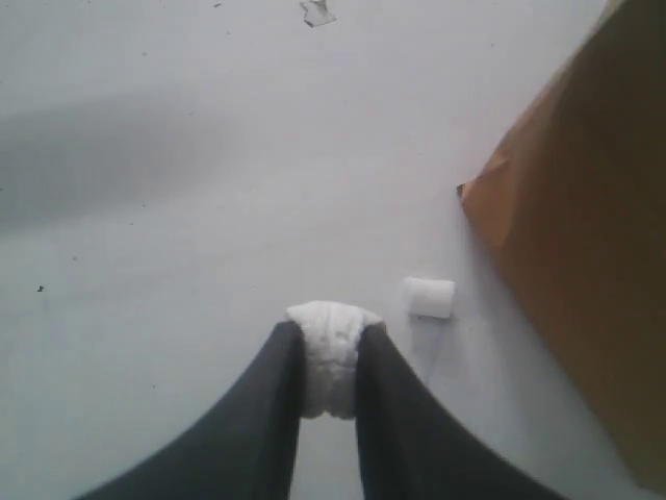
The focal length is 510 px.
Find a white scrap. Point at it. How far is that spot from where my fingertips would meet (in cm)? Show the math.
Where the fingertips would meet: pixel (329, 365), depth ≈ 12.0 cm
White scrap: pixel (331, 322), depth ≈ 12.2 cm
Forward = object depth - fingertip depth = 12.2 - 12.0 = 0.2 cm
Right of the fingertips ≈ 0.0 cm
Down from the fingertips ≈ -1.0 cm
Total distance = √(forward² + right² + down²) = √(0.2² + 0.0² + (-1.0)²) = 1.0 cm
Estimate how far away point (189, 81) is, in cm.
33.8
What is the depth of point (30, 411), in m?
0.280
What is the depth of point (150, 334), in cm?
29.6
